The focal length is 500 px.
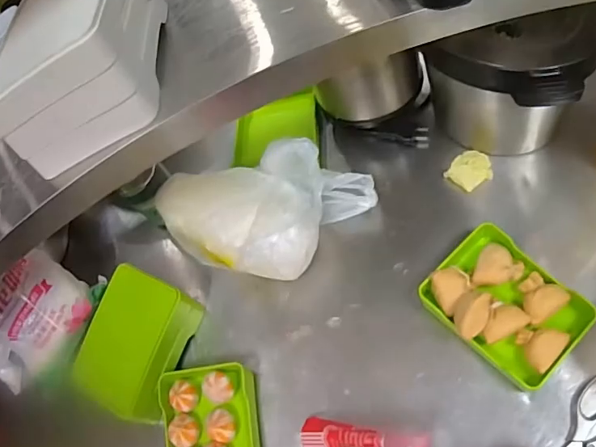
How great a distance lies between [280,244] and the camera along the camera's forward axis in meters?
0.530

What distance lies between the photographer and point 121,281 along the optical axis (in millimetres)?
606

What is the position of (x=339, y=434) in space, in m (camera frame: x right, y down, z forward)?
(0.035, 0.207, 0.461)

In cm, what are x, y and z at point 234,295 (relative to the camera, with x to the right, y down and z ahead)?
(-8.0, 8.5, 61.4)

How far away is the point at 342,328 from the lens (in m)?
0.553

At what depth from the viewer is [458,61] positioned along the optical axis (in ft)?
1.581

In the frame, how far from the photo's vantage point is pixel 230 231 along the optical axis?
21.31 inches

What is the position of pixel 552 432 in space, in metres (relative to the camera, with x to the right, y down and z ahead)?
(0.258, 0.216, 0.434)

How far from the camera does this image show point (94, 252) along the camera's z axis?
0.737m

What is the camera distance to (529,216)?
25.05 inches

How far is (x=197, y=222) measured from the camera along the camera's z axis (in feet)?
1.830

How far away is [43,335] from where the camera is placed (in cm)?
61.2
